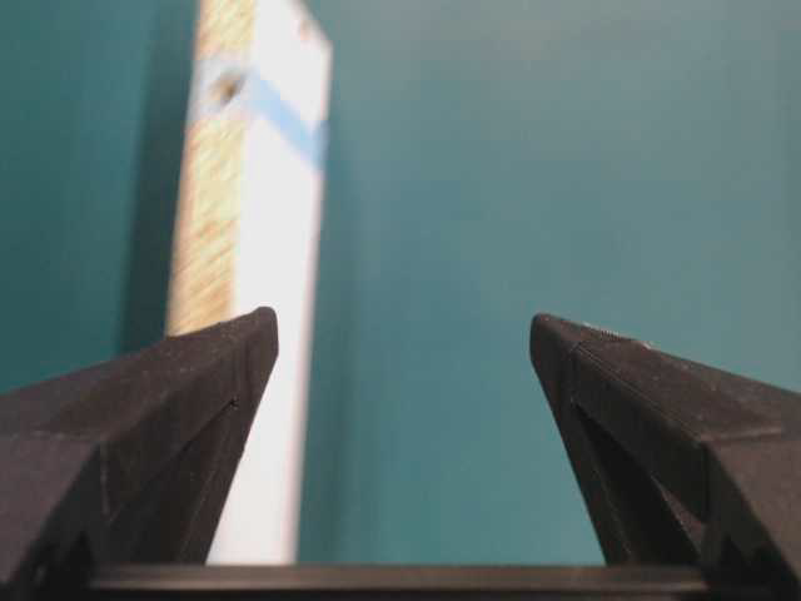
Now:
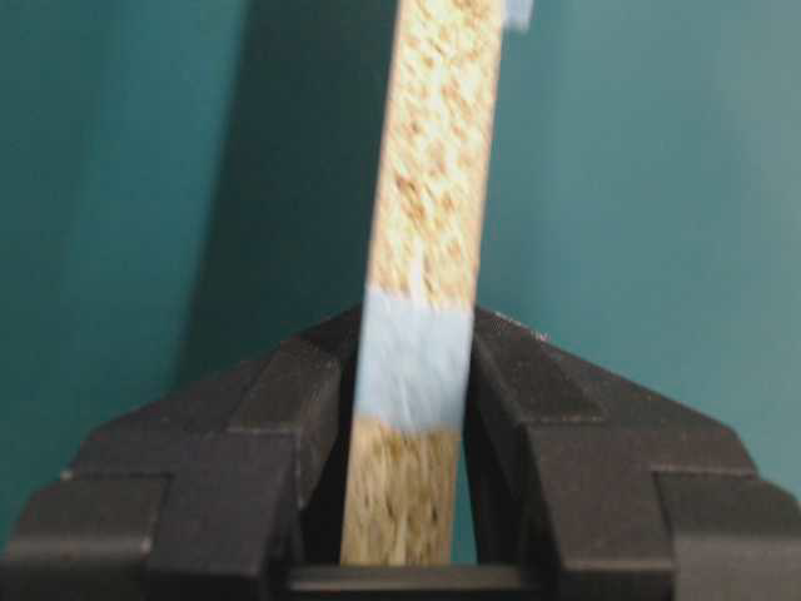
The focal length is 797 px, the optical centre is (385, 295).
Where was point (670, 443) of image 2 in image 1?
on the gripper
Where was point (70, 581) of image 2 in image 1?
on the gripper
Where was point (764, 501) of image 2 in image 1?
on the gripper
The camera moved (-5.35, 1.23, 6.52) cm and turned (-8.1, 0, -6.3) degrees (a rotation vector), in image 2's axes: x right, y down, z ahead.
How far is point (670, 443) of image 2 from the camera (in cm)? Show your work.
Same point in image 1: it moves with the camera, so can't triangulate
Depth ≈ 7.5 cm
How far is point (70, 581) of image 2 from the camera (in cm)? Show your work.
Same point in image 1: it moves with the camera, so can't triangulate
Depth ≈ 6.0 cm
